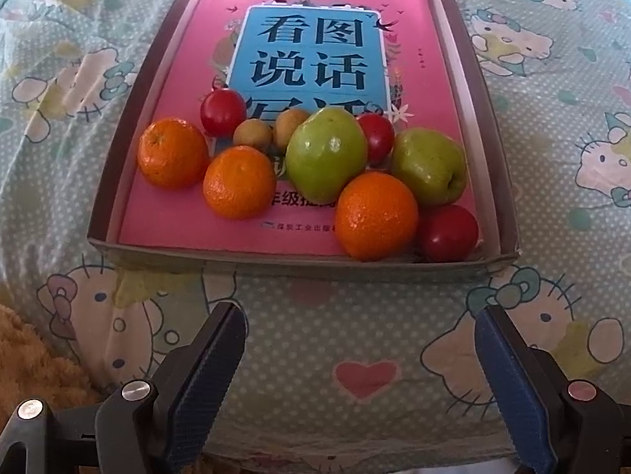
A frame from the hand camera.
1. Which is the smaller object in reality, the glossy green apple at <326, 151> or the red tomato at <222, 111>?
The red tomato
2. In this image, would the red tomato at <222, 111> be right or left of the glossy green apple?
Left
